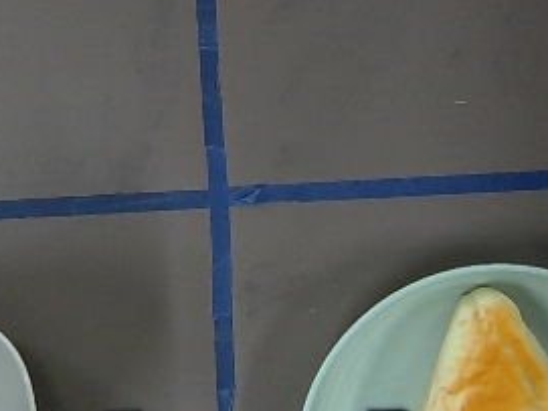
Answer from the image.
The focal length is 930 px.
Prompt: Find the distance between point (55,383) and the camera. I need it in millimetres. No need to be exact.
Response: approximately 494 millimetres

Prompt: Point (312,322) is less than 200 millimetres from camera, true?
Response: no

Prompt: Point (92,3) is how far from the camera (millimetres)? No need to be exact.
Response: approximately 460 millimetres

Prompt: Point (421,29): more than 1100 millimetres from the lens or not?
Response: no

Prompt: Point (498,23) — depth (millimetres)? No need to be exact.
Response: approximately 480 millimetres

